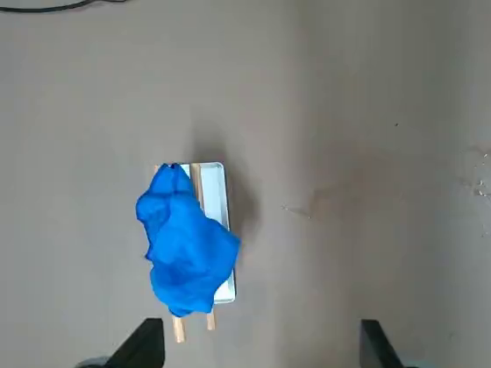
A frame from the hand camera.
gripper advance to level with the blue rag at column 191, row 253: 262 mm
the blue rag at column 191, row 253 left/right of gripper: left
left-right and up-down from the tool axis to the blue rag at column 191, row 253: 108 mm left, 31 mm down
